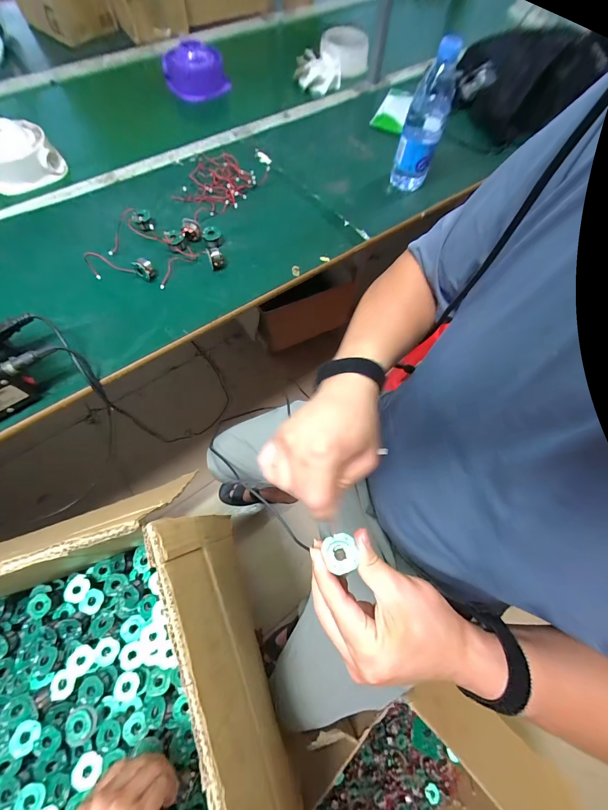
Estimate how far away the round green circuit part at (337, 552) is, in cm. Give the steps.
Edges: (340, 532), (340, 576)
Actual size ≈ 3.7 cm
Size in the image = 576 - 532 = 44 px
Focal length ≈ 300 px
Depth = focal length * actual size / size in the image = 300 * 3.7 / 44 = 25.2 cm
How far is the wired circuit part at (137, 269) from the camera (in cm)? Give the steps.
Edges: (87, 265), (157, 273)
Actual size ≈ 11.0 cm
Size in the image = sqrt((157 - 87)^2 + (273 - 265)^2) = 70 px
Depth = focal length * actual size / size in the image = 300 * 11.0 / 70 = 47.1 cm
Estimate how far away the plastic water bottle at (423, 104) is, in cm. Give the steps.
Edges: (455, 34), (401, 191)
Actual size ≈ 29.6 cm
Size in the image = sqrt((455 - 401)^2 + (191 - 34)^2) = 166 px
Depth = focal length * actual size / size in the image = 300 * 29.6 / 166 = 53.5 cm
